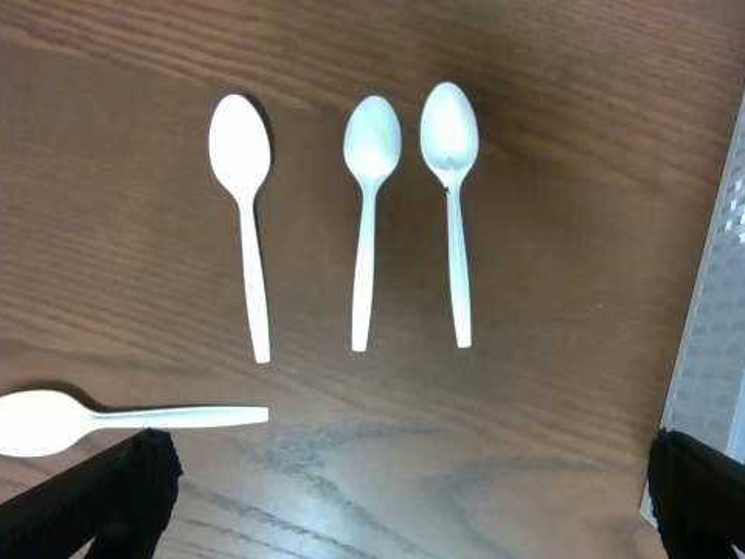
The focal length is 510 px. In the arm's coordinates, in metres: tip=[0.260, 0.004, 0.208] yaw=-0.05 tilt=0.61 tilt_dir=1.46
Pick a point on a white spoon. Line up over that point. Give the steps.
White spoon: pixel (33, 421)
Spot straight below the gripper: (388, 389)
Gap right in the image ≈ -0.212 m
Gap up in the image ≈ -0.023 m
Image right, in the arm's axes = (cos(yaw), sin(yaw)) = (cos(-0.05), sin(-0.05)) = (0.999, -0.050)
Image up, in the arm's axes = (-sin(yaw), cos(yaw)) = (0.050, 0.999)
Move = gap right · image right + gap up · image up = -0.212 · (0.999, -0.050) + (-0.023) · (0.050, 0.999) = (-0.213, -0.012) m
New position = tip + move = (0.260, 0.004) + (-0.213, -0.012) = (0.047, -0.008) m
Distance to move = √((-0.213)² + (-0.012)²) = 0.213 m
Already lined up (within 0.02 m)? 0.213 ≥ 0.02, so no
